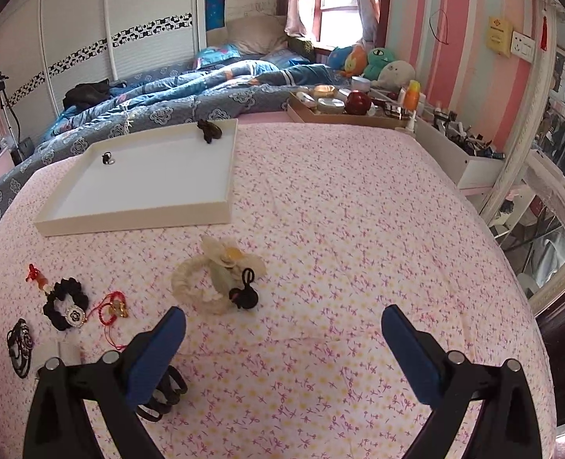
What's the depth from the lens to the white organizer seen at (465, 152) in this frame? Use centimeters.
48.4
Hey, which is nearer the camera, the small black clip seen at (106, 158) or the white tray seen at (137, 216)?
white tray
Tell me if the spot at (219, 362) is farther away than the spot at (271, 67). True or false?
false
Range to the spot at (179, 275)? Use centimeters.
21.4
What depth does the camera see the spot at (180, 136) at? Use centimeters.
41.0
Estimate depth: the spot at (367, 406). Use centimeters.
14.3
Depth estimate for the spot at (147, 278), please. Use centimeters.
21.7
